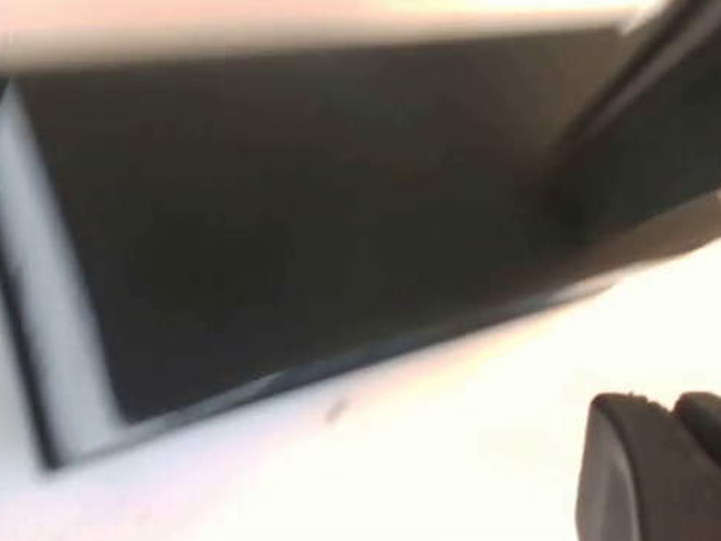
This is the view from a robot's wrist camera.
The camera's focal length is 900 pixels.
Operator: Camera distance of point (428, 99), in millimeters?
Robot: Roughly 219 mm.
Operator: Camera distance of point (379, 313), in millimeters?
Robot: Roughly 192 mm.
Operator: Camera distance of point (595, 302), in millimeters?
Robot: Roughly 294 mm.
Operator: Camera distance of point (123, 193), in millimeters?
Robot: Roughly 172 mm.
Operator: Camera distance of point (242, 111), in millimeters?
Robot: Roughly 191 mm.
Operator: Camera distance of point (95, 29), in millimeters?
Robot: Roughly 235 mm.
Operator: Not the pixel distance, the real one: how far is point (242, 111) from point (595, 302), in millimeters?
Robot: Roughly 150 mm.
Operator: How far from point (95, 29) is point (379, 313), in millimeters?
Robot: Roughly 111 mm.
